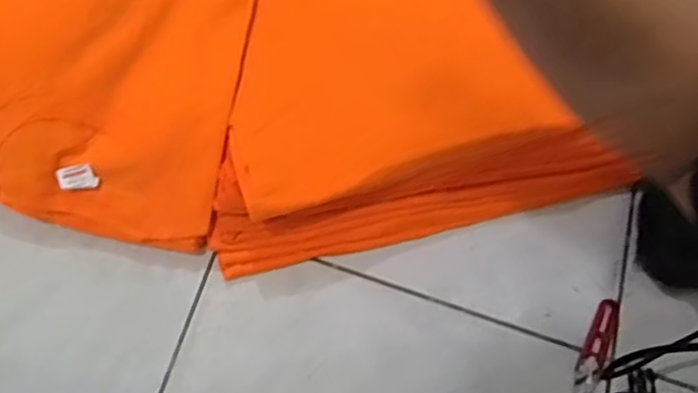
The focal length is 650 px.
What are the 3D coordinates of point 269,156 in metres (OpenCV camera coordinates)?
(-0.071, -0.035, 0.572)

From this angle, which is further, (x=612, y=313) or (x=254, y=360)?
(x=612, y=313)

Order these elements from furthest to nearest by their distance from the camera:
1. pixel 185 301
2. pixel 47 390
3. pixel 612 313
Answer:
1. pixel 612 313
2. pixel 185 301
3. pixel 47 390

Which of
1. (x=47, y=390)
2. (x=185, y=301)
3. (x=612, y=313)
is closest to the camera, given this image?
(x=47, y=390)

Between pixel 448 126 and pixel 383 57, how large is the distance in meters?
0.085

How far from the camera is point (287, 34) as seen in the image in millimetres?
598

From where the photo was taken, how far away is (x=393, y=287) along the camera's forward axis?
65.2 centimetres

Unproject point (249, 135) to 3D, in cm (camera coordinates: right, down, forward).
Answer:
(-9.0, -5.5, 57.7)

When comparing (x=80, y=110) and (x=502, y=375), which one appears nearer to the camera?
(x=80, y=110)

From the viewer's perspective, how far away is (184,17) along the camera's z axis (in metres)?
0.587

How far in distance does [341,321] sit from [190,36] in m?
0.306

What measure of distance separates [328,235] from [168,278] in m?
0.162

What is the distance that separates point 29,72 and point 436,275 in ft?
1.407

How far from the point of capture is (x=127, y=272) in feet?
1.997

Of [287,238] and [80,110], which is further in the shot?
[287,238]

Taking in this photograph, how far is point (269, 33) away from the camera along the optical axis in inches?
23.64

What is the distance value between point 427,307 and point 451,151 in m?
0.158

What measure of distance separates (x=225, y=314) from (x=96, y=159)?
0.190m

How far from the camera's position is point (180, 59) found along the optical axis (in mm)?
591

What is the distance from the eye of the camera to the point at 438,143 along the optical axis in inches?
23.64

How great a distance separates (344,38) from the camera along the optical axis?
1.945 feet

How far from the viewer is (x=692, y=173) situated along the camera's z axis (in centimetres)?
35.8

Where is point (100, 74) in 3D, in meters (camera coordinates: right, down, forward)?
(-0.225, -0.111, 0.564)
